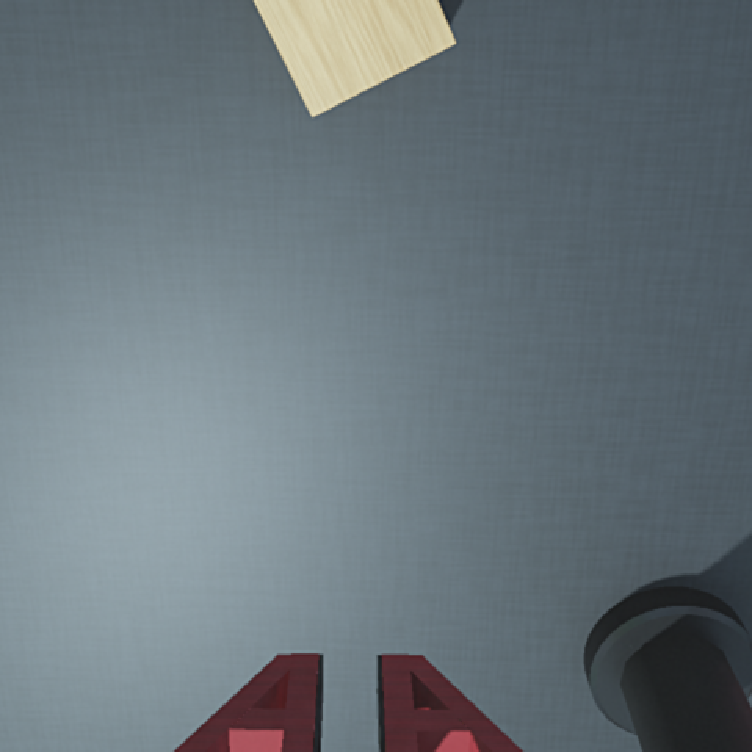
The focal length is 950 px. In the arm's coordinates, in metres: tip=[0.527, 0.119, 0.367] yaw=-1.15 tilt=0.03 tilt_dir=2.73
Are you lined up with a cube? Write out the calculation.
Cube: at (351, 43)
Where the gripper would land: (371, 174)
Offset right in the picture ≈ -0.008 m
Offset up in the picture ≈ 0.061 m
Picture right, in the arm's axes = (cos(yaw), sin(yaw)) = (cos(-1.15), sin(-1.15)) = (0.408, -0.913)
Picture up, in the arm's axes = (-sin(yaw), cos(yaw)) = (0.913, 0.408)
Move = offset right * picture right + offset up * picture up = -0.008 * (0.408, -0.913) + 0.061 * (0.913, 0.408) = (0.052, 0.032) m
New position = tip + move = (0.527, 0.119) + (0.052, 0.032) = (0.579, 0.151) m
Length of the move = sqrt(0.052^2 + 0.032^2) = 0.061 m
Lined up (within 0.02 m)? 0.061 >= 0.02, so no
